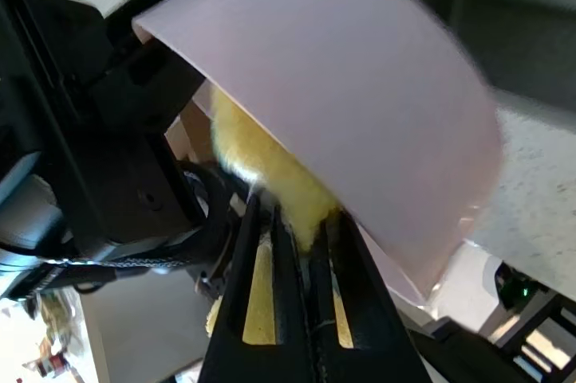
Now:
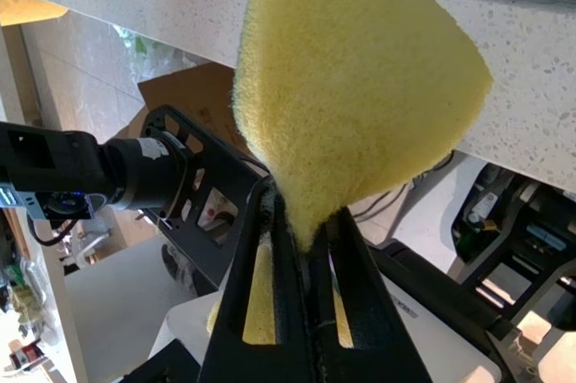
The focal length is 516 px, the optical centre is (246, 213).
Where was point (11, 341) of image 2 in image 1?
[39, 343]
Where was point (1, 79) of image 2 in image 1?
hidden
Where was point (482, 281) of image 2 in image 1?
[526, 338]
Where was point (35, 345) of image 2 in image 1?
[62, 355]
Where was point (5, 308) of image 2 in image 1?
[33, 315]
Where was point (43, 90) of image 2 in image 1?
hidden
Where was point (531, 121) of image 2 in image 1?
out of view
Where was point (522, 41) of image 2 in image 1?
out of view
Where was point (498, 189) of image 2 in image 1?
hidden
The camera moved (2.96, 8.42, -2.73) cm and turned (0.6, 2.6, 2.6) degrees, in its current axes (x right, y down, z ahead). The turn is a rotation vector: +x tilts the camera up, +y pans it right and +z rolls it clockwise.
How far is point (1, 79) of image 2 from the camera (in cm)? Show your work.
Match in image 1: hidden, so can't triangulate
Depth by eye ≈ 115.3 cm
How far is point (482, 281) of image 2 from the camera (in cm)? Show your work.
Match in image 1: (526, 338)
Lens distortion: small
Corrected for the turn = (526, 338) rotated by (-0.6, -2.6, -2.6) degrees = (502, 329)
Parallax in y = 329 - 281 = 48 px
Pixels from centre = 329 - 213 = 116 px
Depth = (focal length × move down - pixels from centre × move ahead) / parallax = (516 × 8.42 - 116 × (-2.73)) / 48 = (4344.72 - (-316.68)) / 48 = 4661.4 / 48 = 97.1 cm
